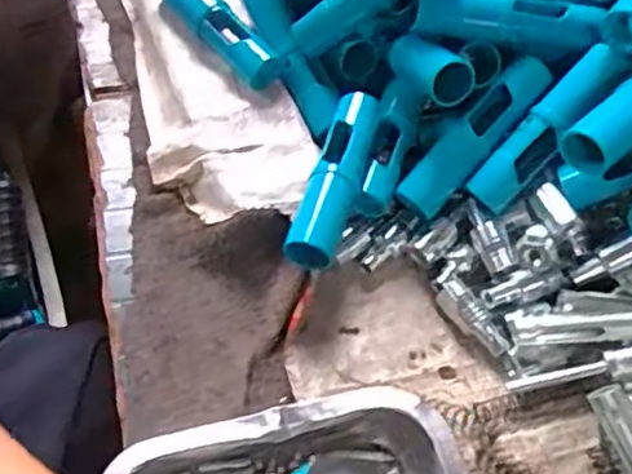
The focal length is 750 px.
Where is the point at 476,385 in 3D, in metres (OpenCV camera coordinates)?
(0.096, 0.090, 0.465)

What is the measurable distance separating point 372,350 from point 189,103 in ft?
0.68

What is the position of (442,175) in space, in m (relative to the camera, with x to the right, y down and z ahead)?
(0.081, -0.040, 0.493)

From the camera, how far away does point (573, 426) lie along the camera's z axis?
1.499 ft

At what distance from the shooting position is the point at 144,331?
0.45m

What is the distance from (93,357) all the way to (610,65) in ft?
1.34

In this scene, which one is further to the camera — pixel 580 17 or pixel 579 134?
pixel 580 17

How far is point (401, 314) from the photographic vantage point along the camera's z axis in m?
0.48

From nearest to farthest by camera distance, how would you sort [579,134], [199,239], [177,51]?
1. [579,134]
2. [199,239]
3. [177,51]

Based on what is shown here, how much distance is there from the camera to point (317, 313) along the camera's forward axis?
46.8 cm

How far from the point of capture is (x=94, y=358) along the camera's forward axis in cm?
55.8

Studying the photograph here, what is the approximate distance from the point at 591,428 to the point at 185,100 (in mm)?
328

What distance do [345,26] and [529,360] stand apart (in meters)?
0.25

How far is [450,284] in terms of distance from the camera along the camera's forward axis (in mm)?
480

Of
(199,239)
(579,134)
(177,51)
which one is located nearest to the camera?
(579,134)

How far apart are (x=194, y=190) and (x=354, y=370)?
0.16 m

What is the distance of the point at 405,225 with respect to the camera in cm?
50.2

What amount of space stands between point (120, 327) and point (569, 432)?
27.1 centimetres

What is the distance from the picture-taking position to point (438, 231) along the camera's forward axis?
49.8 centimetres

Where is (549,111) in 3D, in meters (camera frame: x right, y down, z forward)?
(0.146, -0.079, 0.485)

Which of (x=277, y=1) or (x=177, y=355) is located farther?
(x=277, y=1)

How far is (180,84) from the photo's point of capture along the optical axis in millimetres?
520
